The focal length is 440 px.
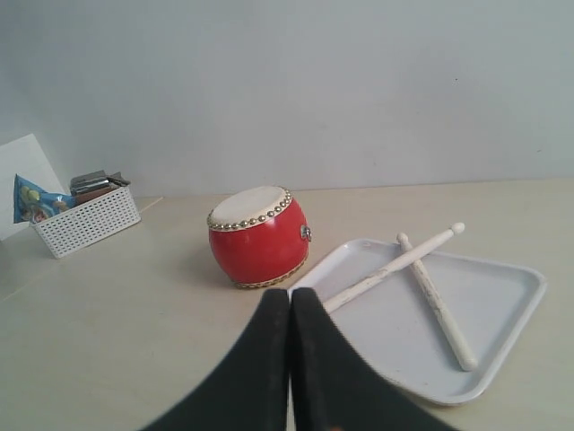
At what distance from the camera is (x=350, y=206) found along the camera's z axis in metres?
0.768

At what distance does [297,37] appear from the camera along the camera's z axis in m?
0.743

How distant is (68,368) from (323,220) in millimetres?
427

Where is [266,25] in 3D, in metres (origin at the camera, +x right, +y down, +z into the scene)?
(-0.032, -0.295, 0.763)

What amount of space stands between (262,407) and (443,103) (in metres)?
0.670

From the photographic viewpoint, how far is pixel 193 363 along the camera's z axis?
514 millimetres

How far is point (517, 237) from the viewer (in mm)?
542

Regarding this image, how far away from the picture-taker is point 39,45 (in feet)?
3.751

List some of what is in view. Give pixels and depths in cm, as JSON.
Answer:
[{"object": "sticks", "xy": [395, 266], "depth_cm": 52.2}, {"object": "tray", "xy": [502, 350], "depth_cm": 38.4}, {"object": "white perforated basket", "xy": [89, 223], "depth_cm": 101.1}, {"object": "drum", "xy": [257, 237], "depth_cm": 57.8}]

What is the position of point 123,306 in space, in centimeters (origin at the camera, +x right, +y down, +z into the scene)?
(-25.3, 17.0, 69.4)

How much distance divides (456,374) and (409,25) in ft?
1.555

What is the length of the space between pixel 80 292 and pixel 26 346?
135 millimetres

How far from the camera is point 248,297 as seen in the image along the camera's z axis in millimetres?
605

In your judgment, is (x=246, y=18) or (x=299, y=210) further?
(x=246, y=18)

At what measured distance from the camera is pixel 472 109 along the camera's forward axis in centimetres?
64.9

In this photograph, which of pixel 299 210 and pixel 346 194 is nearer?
pixel 299 210

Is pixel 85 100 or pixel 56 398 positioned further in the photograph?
pixel 85 100

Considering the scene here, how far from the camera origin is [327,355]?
8.3cm
